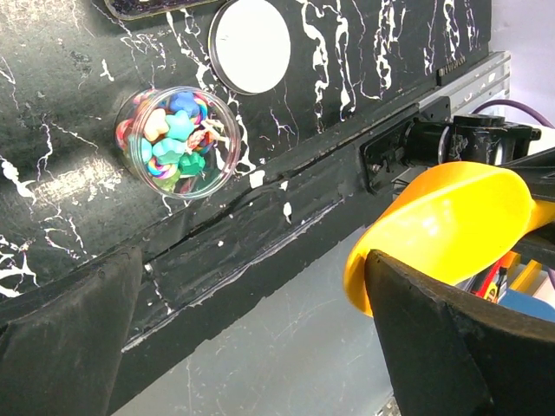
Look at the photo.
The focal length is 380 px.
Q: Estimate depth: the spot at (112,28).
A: 274 millimeters.
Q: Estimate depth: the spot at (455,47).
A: 565 millimeters.
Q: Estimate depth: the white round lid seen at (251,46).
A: 340 millimeters.
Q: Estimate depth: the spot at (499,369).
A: 69 millimeters.
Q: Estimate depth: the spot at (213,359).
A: 411 millimeters.
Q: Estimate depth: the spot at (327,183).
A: 463 millimeters.
